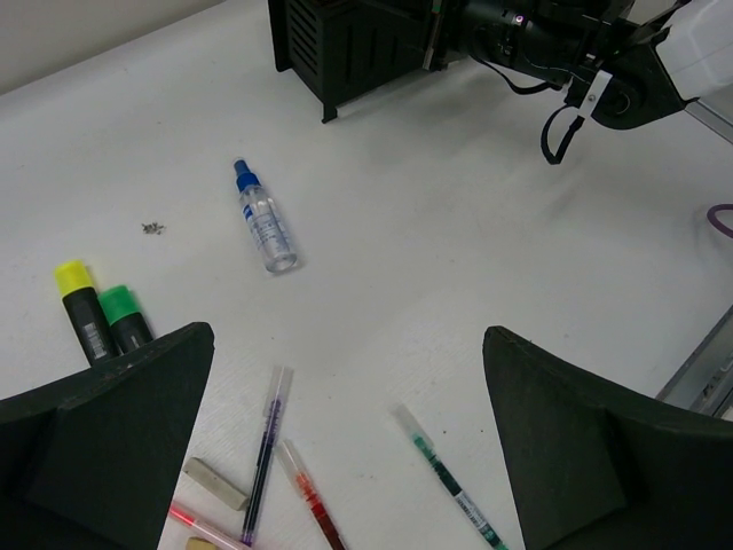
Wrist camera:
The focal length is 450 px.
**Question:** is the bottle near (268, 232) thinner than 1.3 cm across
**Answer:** no

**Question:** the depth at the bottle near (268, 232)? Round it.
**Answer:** roughly 42 cm

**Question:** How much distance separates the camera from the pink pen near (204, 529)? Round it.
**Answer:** roughly 33 cm

